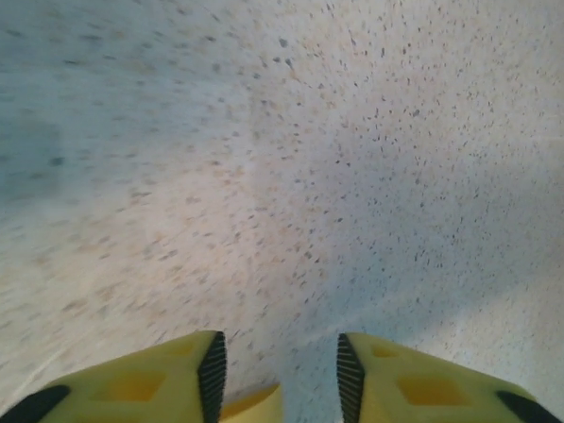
For this image, determine the depth of the sheet at (x=250, y=414).
approx. 6.9 inches
For this image, determine the depth of the surface at (x=135, y=137).
approx. 5.4 inches
For this image, determine the depth of the surface at (x=435, y=8).
approx. 9.4 inches
For this image, determine the depth of the surface at (x=232, y=108).
approx. 6.3 inches
